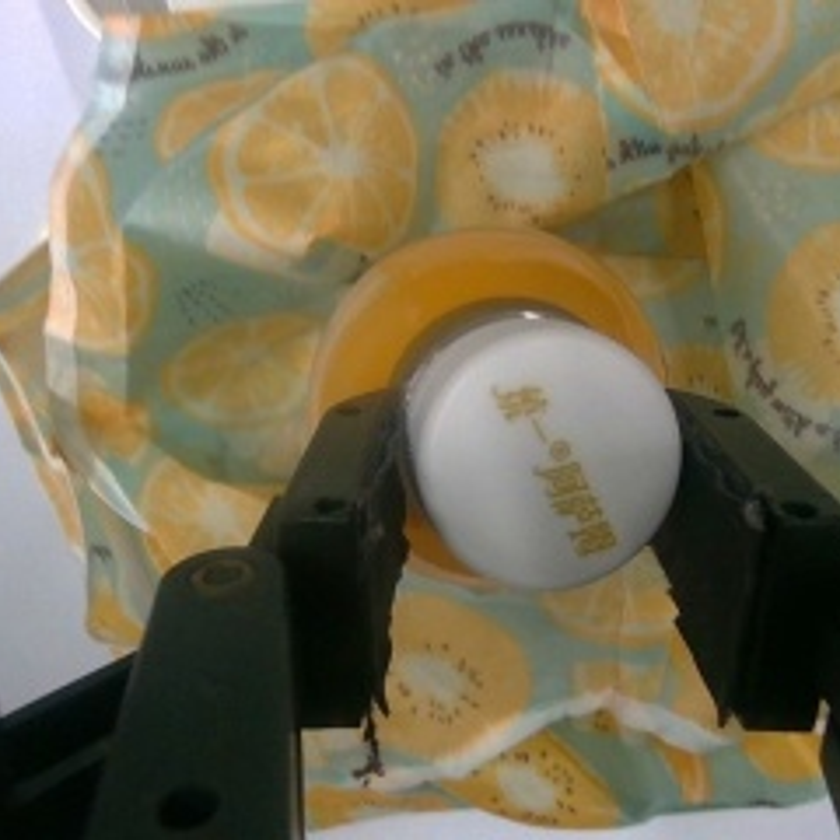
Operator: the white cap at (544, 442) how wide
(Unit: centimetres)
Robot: 3.1 cm
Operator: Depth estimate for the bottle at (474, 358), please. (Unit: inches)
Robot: 3.5 in
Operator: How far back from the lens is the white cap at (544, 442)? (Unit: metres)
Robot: 0.088 m
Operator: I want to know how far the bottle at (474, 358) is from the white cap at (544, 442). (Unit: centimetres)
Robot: 1.3 cm
